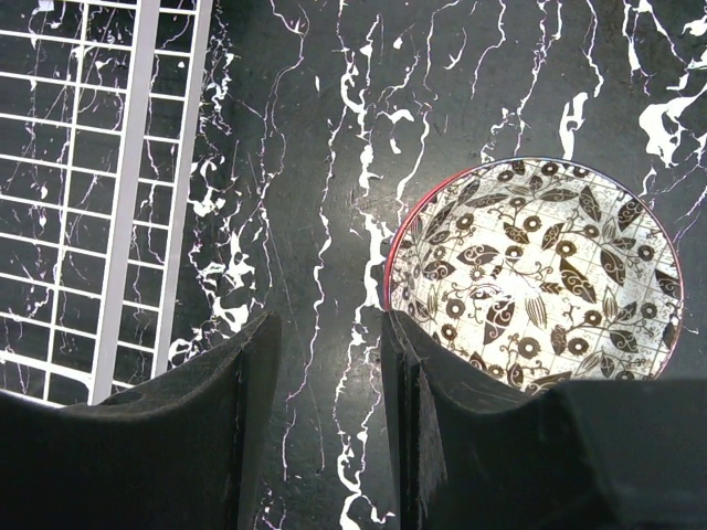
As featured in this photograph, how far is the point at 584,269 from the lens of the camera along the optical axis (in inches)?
8.30

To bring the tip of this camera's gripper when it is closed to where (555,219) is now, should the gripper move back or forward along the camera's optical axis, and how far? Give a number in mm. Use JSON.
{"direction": "forward", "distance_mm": 63}

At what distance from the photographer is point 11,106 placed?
333 millimetres

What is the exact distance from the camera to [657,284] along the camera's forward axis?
17.9 centimetres

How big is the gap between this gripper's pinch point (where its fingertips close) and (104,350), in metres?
0.13

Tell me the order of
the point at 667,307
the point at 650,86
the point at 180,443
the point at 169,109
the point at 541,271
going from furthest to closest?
the point at 169,109, the point at 650,86, the point at 541,271, the point at 667,307, the point at 180,443

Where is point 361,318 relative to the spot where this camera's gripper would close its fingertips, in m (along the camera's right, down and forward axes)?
(0.013, 0.017, 0.150)

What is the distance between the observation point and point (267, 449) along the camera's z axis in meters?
0.32

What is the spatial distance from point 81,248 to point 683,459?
1.242 feet

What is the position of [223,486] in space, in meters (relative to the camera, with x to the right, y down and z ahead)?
(-0.027, 0.044, 0.088)

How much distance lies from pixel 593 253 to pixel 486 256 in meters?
0.05

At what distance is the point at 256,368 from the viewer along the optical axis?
0.394ft

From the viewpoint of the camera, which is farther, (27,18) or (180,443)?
(27,18)

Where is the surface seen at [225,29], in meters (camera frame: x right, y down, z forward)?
(-0.091, -0.169, 0.304)

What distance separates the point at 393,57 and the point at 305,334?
197mm

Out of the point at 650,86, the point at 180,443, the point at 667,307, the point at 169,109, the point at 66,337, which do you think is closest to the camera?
the point at 180,443

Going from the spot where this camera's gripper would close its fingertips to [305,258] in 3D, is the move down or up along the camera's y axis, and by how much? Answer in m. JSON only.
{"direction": "up", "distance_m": 0.024}

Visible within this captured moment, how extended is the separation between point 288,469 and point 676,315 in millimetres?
259

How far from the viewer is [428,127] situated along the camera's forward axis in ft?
0.94

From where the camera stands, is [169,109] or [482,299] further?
[169,109]

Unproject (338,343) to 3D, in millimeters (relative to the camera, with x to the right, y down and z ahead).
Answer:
(-11, 52, 303)

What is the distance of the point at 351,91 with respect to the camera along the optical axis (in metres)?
0.29

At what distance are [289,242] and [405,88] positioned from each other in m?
0.13

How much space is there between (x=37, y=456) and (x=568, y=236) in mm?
221

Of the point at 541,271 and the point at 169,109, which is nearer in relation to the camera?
the point at 541,271

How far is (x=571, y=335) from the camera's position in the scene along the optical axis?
21.1 centimetres

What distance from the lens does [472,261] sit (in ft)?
0.75
